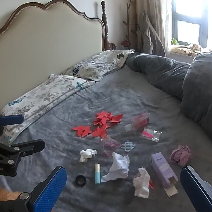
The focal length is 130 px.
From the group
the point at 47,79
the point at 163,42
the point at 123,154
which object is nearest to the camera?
the point at 123,154

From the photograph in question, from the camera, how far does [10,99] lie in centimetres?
87.7

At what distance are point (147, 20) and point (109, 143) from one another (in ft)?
6.711

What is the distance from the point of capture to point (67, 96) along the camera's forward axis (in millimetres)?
840

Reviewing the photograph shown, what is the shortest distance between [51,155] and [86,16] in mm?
1458

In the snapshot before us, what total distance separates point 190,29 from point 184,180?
3391mm

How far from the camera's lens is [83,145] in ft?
1.610

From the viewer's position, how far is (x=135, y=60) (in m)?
1.051

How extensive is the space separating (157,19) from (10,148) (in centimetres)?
234.6

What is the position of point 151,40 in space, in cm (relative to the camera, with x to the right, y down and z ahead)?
(67.3, -106.5, 187.3)

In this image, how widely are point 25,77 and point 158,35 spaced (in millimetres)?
1966

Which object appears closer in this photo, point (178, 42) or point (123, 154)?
point (123, 154)

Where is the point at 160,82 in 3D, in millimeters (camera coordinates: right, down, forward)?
(342, -161, 805)

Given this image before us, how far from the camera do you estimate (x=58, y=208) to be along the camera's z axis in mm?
285

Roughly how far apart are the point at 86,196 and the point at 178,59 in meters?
2.373

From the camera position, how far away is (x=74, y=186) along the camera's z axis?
0.348 m

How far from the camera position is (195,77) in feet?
1.620

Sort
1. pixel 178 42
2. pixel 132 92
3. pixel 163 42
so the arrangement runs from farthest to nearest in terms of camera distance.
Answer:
pixel 178 42 → pixel 163 42 → pixel 132 92

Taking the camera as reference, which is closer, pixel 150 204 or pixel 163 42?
pixel 150 204

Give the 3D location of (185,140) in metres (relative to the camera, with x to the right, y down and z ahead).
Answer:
(0.309, 0.127, 0.445)

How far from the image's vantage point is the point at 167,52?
6.602 ft

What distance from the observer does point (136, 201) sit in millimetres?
286

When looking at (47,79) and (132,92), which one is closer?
(132,92)
